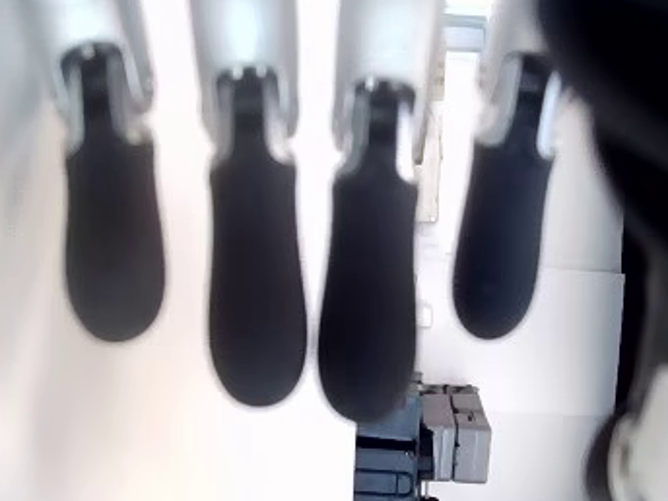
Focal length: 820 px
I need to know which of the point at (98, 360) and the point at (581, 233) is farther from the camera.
The point at (581, 233) sits farther back.
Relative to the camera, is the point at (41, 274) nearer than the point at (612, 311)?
Yes
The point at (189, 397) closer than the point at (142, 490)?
No
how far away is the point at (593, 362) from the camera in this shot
Close to 139.0 inches.
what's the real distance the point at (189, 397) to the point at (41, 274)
~3.0 inches
